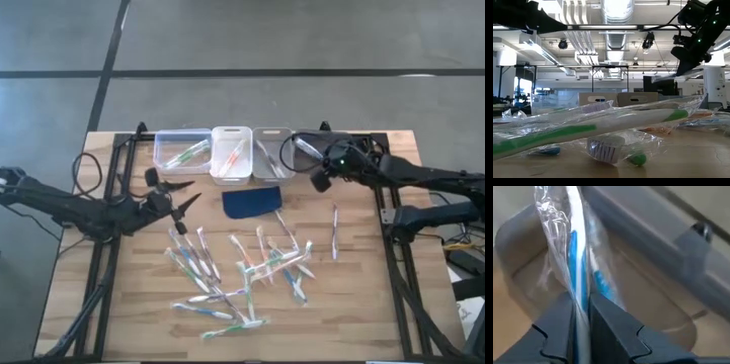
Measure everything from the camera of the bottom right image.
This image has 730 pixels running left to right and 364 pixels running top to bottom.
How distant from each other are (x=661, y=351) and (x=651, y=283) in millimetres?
234

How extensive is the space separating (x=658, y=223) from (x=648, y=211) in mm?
16

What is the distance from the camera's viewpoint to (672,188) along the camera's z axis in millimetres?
1688

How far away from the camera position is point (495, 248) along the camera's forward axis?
7.78 inches

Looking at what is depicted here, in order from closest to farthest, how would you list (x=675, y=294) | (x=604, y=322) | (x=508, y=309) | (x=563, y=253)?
(x=604, y=322) < (x=563, y=253) < (x=508, y=309) < (x=675, y=294)

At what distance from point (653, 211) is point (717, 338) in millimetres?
139

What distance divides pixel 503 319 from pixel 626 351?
19.5cm

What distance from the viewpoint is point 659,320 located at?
283 millimetres

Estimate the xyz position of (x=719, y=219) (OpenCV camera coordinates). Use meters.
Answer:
(0.623, -0.331, 1.703)

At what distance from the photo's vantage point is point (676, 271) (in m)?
0.294

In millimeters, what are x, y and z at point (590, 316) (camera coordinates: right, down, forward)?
(-8, 15, 96)

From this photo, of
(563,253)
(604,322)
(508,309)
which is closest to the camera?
(604,322)

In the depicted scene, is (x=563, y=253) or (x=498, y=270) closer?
(x=563, y=253)

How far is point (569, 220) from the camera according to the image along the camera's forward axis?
0.117m

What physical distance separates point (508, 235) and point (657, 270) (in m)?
0.168

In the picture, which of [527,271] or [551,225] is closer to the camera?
[551,225]

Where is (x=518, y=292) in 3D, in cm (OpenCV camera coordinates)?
(-8.8, 1.7, 24.4)

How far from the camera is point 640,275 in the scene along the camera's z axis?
296 mm

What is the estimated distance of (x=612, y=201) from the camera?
24.8 cm

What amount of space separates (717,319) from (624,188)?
0.159m

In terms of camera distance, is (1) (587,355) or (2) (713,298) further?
(2) (713,298)

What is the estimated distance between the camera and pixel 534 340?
6.5 cm

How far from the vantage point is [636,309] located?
0.279m
